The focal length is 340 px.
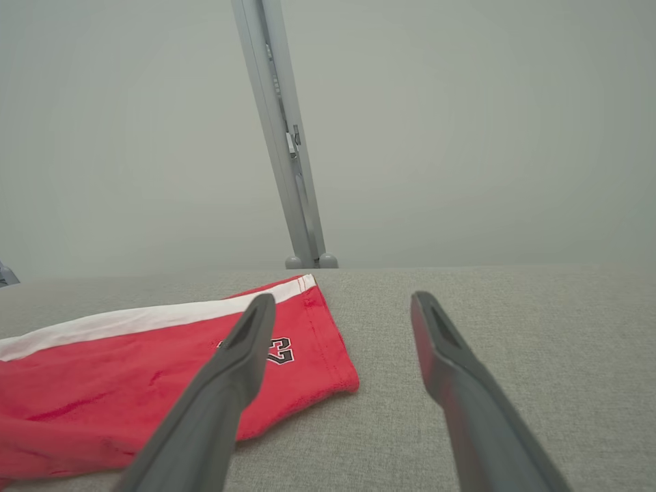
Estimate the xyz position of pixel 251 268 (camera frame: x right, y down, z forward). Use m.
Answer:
(-0.180, 0.052, 0.786)

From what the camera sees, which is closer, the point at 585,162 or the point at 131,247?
the point at 585,162

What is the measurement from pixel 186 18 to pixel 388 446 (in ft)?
2.252

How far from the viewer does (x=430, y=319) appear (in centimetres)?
9.1

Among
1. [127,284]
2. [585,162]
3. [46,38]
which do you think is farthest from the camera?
[46,38]

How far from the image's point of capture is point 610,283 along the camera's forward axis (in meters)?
0.312

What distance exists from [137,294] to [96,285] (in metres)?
0.104

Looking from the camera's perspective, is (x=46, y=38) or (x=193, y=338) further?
(x=46, y=38)

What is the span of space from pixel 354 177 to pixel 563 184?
0.352 m

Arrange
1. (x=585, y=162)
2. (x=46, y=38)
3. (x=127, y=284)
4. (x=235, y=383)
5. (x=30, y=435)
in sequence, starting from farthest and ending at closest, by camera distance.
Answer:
(x=46, y=38)
(x=585, y=162)
(x=127, y=284)
(x=30, y=435)
(x=235, y=383)

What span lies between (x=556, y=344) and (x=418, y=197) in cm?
41.3

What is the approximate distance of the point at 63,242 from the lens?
0.908m

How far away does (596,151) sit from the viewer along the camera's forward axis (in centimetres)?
51.4

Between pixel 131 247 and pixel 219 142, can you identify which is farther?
pixel 131 247

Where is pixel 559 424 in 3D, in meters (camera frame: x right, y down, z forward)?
(0.140, 0.107, 0.188)

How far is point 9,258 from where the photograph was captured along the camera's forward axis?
1.001 meters

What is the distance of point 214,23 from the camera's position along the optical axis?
0.577 m

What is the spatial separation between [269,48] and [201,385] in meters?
0.630

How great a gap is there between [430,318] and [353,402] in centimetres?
15.8

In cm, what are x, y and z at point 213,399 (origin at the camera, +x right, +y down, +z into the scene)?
(-2.3, 3.1, 6.6)

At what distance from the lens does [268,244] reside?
0.749m

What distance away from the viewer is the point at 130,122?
27.39 inches

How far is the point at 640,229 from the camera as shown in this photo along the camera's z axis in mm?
542
